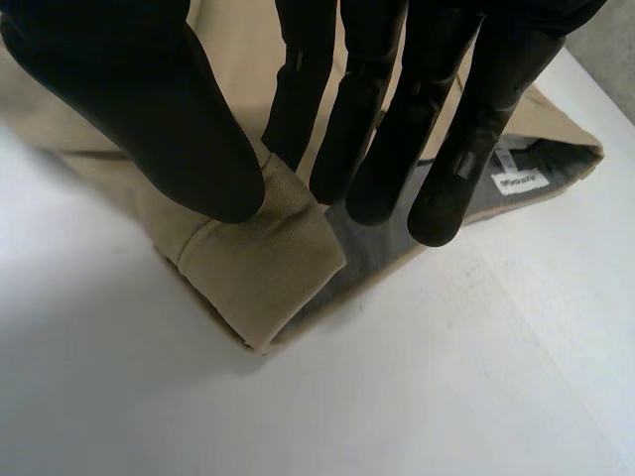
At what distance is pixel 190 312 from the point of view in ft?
0.442

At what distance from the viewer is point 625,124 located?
1.834 feet

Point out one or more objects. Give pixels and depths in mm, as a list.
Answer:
- white label (518, 180): 287 mm

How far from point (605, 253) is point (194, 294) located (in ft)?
1.070

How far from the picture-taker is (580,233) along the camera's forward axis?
307 mm

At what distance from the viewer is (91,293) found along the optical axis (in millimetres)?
124

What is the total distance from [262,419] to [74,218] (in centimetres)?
9.3

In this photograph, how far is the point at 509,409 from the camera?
18.3cm

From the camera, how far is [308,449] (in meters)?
0.131

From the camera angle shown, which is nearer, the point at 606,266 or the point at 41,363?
the point at 41,363

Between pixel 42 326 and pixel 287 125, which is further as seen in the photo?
pixel 287 125

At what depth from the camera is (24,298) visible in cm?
11.6

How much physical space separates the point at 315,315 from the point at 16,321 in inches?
3.85

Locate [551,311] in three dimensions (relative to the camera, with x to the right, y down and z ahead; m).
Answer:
(0.144, 0.047, 0.236)

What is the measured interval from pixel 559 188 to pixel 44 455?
1.164 feet

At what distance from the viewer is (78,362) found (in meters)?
0.114

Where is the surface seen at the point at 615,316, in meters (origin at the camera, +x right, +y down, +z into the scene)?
(0.212, 0.058, 0.272)

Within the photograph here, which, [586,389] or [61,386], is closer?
[61,386]
